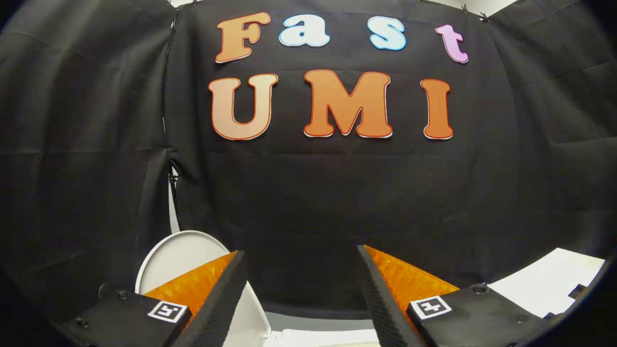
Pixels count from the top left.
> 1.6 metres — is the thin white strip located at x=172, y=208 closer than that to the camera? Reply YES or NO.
YES.
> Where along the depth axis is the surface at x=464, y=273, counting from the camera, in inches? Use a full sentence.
Seen from the camera, the surface at x=464, y=273 lies at a depth of 43.0 inches.
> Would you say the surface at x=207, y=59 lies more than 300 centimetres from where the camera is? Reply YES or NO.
NO.
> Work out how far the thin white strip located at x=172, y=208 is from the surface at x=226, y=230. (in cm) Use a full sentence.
The estimated distance from the surface at x=226, y=230 to the thin white strip located at x=172, y=208 is 36.4 centimetres.
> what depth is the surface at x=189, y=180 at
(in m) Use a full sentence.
Seen from the camera, the surface at x=189, y=180 lies at a depth of 1.235 metres.
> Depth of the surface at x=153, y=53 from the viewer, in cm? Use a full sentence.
The distance between the lens and the surface at x=153, y=53 is 97.1 centimetres.
